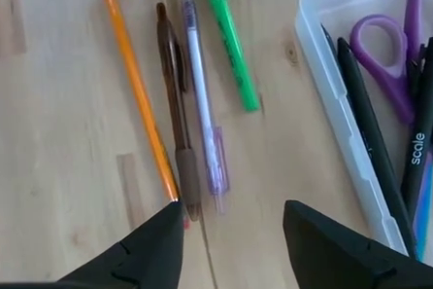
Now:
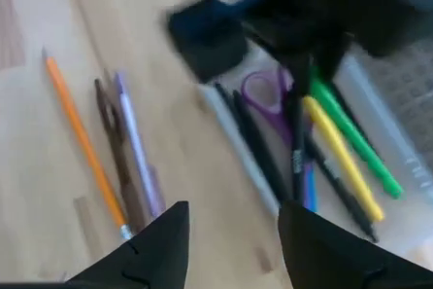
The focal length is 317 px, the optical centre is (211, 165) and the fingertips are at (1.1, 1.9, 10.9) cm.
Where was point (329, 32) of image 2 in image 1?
out of view
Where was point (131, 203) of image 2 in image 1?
[186, 173]
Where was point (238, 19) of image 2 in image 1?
out of view
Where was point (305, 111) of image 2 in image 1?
out of view
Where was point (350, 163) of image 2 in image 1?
out of view
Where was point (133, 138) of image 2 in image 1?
[198, 89]
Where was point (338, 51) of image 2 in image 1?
out of view
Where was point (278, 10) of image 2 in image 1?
out of view
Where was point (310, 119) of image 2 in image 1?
out of view
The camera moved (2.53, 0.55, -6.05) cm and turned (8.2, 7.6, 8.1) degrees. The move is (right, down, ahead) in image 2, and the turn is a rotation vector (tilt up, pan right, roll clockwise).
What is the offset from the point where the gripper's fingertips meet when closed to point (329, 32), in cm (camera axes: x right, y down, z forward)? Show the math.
Match in image 1: out of view, so can't triangulate
Estimated depth: about 17.6 cm
Right of the camera = (x - centre x) * depth / focal length = (329 - 211) * 17.6 / 317 = 6.6 cm
Down from the camera = (y - centre y) * depth / focal length = (32 - 165) * 17.6 / 317 = -7.4 cm
Offset = (right, down, depth) - fingertips = (6.6, -7.4, 17.6) - (1.1, 1.9, 10.9) = (5.5, -9.3, 6.7) cm
Is that point where the fingertips would close? no
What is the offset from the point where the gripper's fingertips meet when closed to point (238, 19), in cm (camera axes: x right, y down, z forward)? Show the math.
Match in image 1: out of view, so can't triangulate
Estimated depth: about 15.4 cm
Right of the camera = (x - centre x) * depth / focal length = (238 - 211) * 15.4 / 317 = 1.3 cm
Down from the camera = (y - centre y) * depth / focal length = (19 - 165) * 15.4 / 317 = -7.1 cm
Offset = (right, down, depth) - fingertips = (1.3, -7.1, 15.4) - (1.1, 1.9, 10.9) = (0.2, -9.0, 4.5) cm
Is that point where the fingertips would close? no
